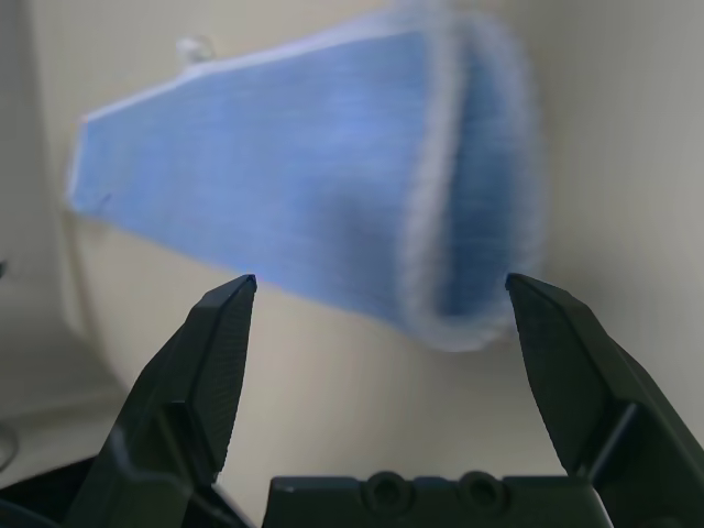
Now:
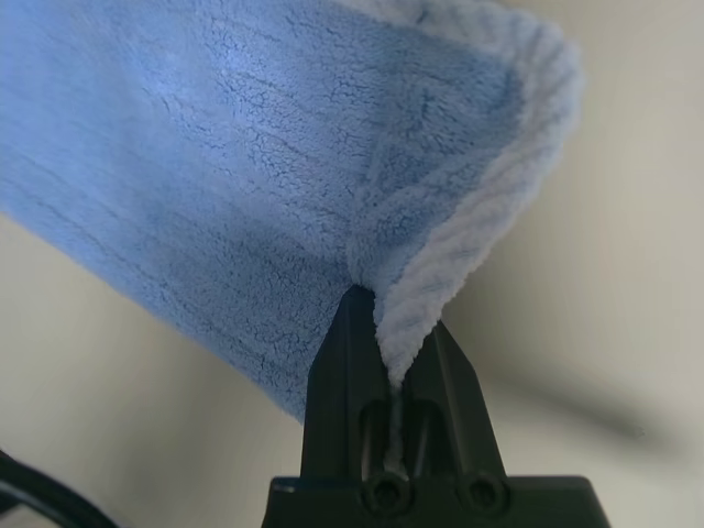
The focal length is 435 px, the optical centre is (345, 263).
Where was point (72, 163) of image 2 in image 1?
[293, 255]
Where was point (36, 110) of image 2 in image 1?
[269, 222]
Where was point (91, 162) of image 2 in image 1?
[307, 252]
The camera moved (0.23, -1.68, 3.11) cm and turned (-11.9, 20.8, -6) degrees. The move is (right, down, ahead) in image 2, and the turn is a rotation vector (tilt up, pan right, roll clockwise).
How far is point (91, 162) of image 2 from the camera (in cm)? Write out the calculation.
Match in image 1: (307, 252)
Lens distortion: small
Corrected for the turn = (307, 252) rotated by (11.9, -20.8, 6) degrees = (137, 139)
Shift in x = 137 - 91 = 46 px
Pixels from centre = 137 - 345 = -208 px
Depth = (focal length * move right - pixels from centre * move ahead) / shift = (435 * 0.23 - (-208) * 3.11) / 46 = (100.05 - (-646.88)) / 46 = 746.93 / 46 = 16.2 cm
